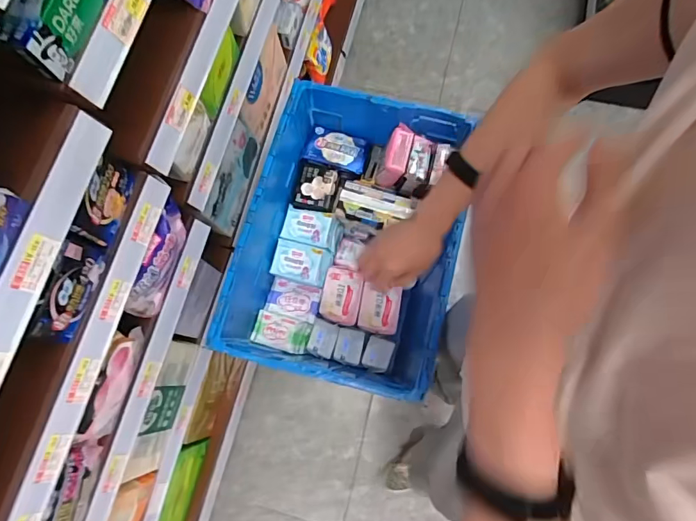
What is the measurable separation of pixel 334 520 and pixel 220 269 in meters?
0.916

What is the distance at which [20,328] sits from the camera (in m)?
0.481

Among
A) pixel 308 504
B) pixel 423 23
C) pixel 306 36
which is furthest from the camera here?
pixel 423 23

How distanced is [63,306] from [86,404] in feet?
0.555

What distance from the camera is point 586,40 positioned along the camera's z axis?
0.426m

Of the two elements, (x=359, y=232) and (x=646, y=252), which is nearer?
(x=646, y=252)

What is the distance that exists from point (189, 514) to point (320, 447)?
42.7 centimetres

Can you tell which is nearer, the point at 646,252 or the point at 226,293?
the point at 646,252

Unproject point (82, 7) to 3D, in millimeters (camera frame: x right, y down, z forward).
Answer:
(-298, -285, 489)

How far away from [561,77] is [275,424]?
1.330 m

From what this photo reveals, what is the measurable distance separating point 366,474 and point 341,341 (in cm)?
65.7

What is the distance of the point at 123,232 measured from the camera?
657 mm

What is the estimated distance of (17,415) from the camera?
54.3 centimetres

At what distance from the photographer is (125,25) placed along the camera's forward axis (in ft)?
1.758

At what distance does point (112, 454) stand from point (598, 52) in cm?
92.1

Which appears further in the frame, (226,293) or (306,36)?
(306,36)

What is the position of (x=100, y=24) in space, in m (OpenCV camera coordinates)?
(-0.291, -0.277, 0.511)

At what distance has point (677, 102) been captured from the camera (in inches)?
11.10

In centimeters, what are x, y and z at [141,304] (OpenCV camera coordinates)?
(-36.1, 7.8, 76.2)

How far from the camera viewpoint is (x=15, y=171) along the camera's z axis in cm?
51.3

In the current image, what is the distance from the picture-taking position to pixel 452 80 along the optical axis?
1656mm

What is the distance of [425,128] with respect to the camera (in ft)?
3.149

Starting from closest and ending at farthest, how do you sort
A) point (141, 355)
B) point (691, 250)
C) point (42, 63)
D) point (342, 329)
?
point (691, 250) < point (42, 63) < point (141, 355) < point (342, 329)
